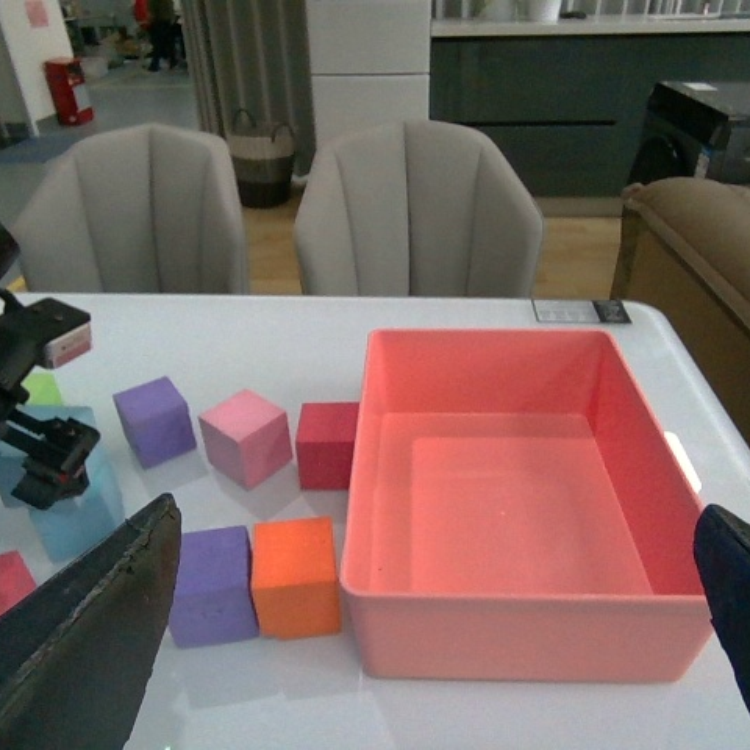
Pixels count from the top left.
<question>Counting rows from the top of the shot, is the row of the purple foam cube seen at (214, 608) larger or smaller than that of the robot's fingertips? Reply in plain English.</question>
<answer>The row number is larger for the purple foam cube seen at (214, 608).</answer>
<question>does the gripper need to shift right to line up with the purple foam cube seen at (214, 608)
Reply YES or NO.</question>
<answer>NO</answer>
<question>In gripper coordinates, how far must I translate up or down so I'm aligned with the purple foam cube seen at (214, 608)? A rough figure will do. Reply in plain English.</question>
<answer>The up/down move of the end effector in its own frame that lines it up with the purple foam cube seen at (214, 608) is 28 cm down.</answer>
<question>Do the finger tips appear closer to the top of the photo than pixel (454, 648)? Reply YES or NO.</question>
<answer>YES.</answer>
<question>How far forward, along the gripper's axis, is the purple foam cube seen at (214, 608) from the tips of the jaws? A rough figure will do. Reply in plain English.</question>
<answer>The purple foam cube seen at (214, 608) lies ahead of the gripper tips, along the gripper axis, by 22 cm.</answer>
